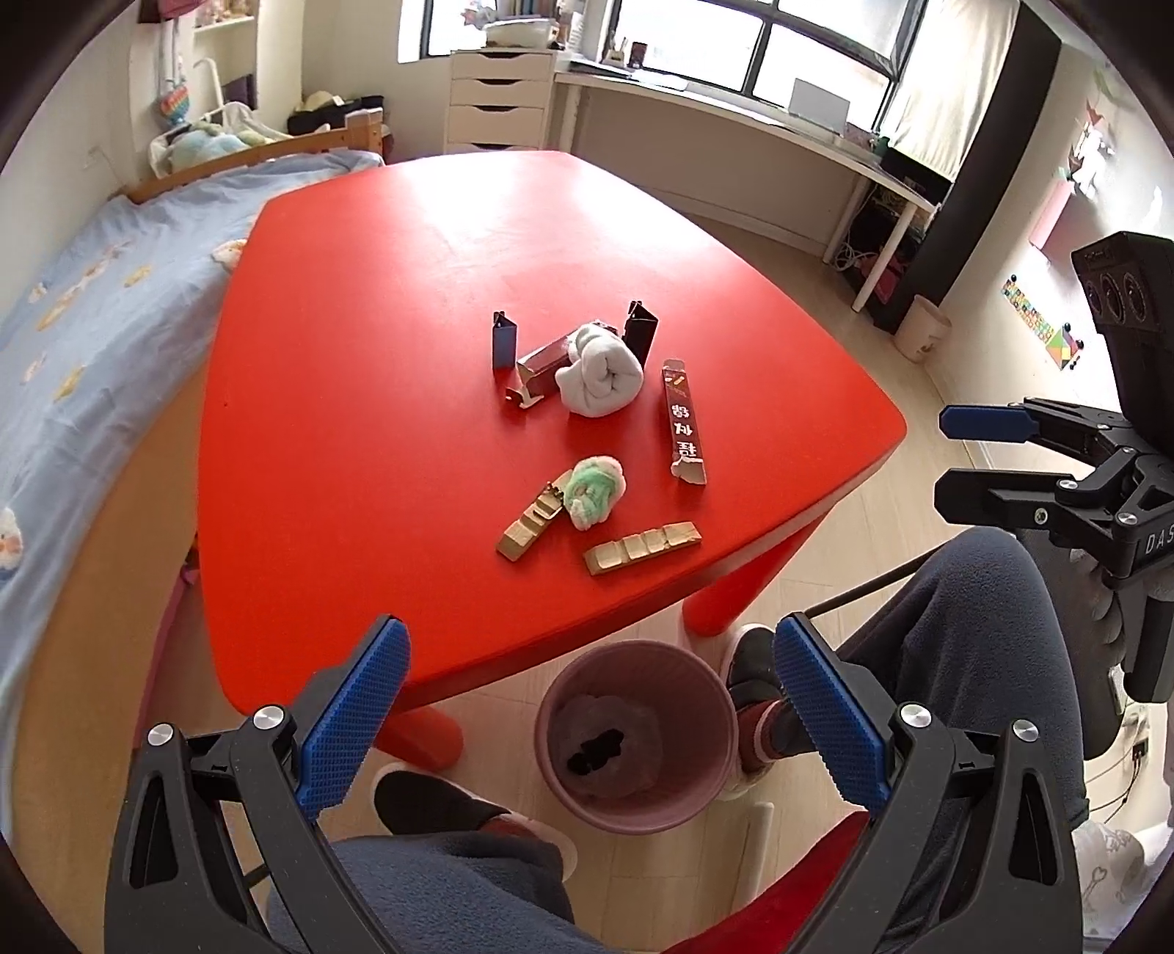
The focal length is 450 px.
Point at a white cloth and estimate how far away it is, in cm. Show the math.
Location: (605, 376)
Edge pixels: (580, 414), (618, 337)
Span in pixels = sqrt((618 - 580)^2 + (414 - 337)^2) = 86 px
Actual span ≈ 4.8 cm
Depth = focal length * actual span / span in pixels = 450 * 4.8 / 86 = 25.1 cm
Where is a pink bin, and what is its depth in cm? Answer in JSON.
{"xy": [654, 674], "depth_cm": 50.9}
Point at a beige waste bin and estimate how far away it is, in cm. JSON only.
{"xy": [923, 326], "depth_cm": 130.0}
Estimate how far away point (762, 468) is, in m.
0.260
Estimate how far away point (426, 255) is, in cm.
34.8
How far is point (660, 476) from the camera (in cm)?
24.4
